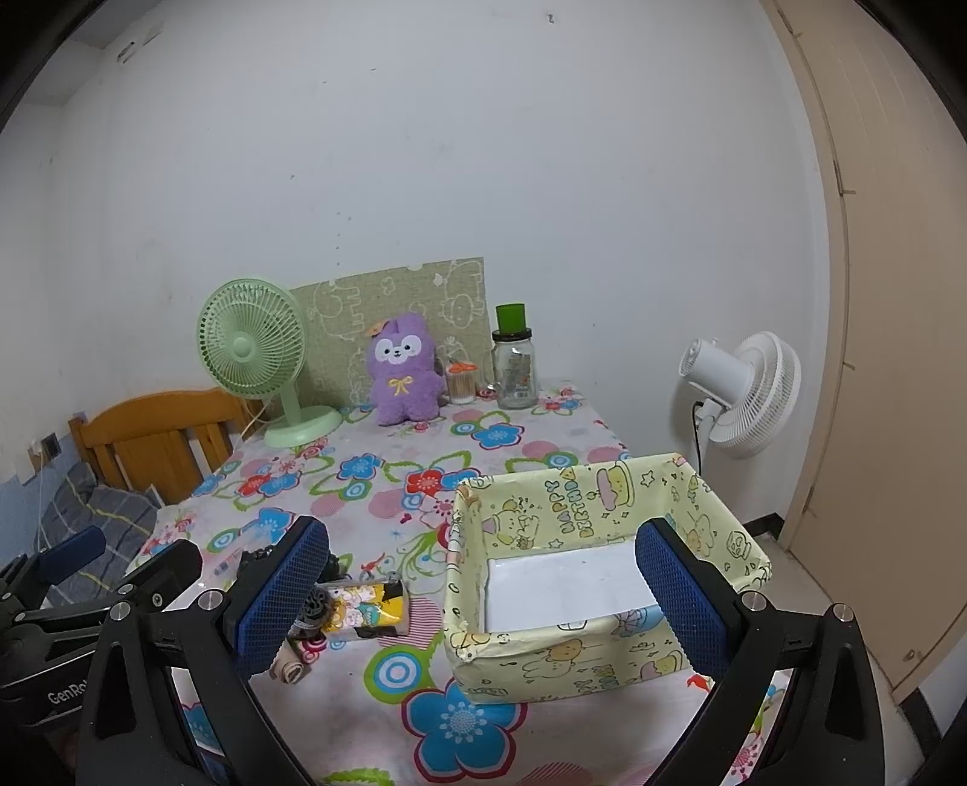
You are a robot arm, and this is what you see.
<question>What is the 3D position of the green lid relative to the camera, given as x, y, z in centimetres with axes x right, y down, z forward?</question>
<answer>(5.5, -16.3, 62.9)</answer>
<question>position of the purple plush toy wrt camera, x right, y down, z forward, units centimetres?</question>
<answer>(-13.0, -4.6, 66.0)</answer>
<question>What are the coordinates, in centimetres, of the green desk fan in a camera-centered frame with axes x right, y down, z forward?</question>
<answer>(-37.3, -14.4, 50.8)</answer>
